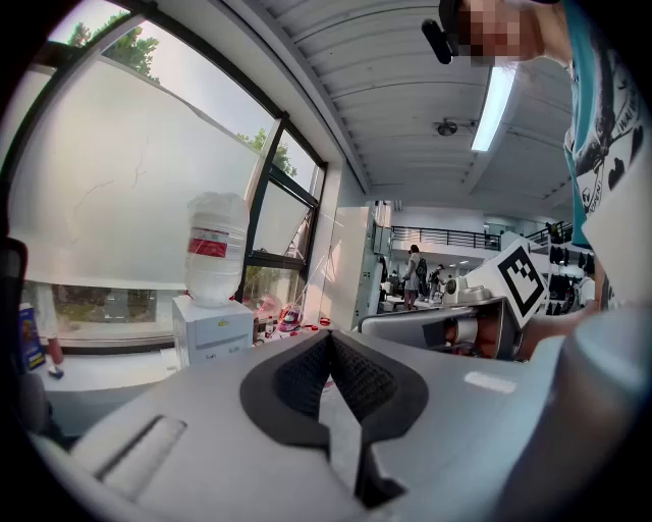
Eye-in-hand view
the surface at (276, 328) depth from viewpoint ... 1.42 metres
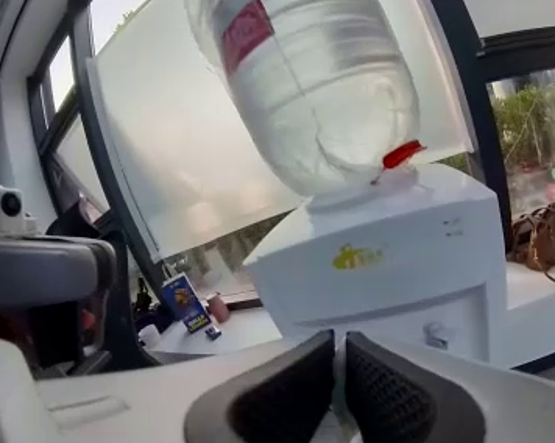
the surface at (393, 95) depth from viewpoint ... 0.22 metres
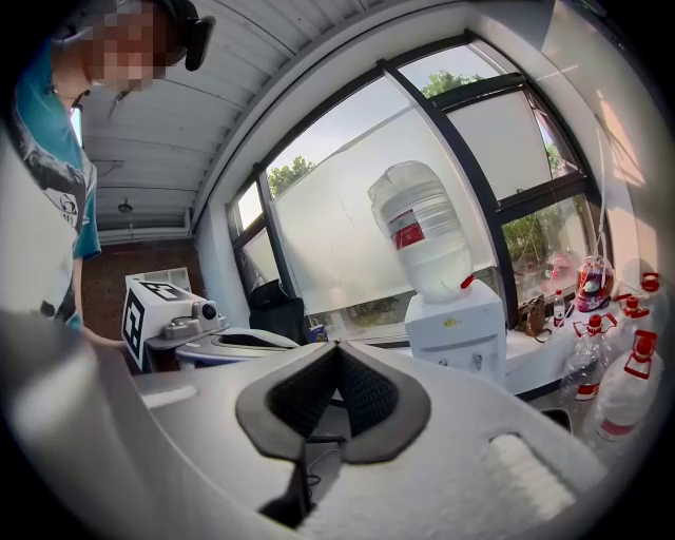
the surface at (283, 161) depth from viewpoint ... 1.47 metres
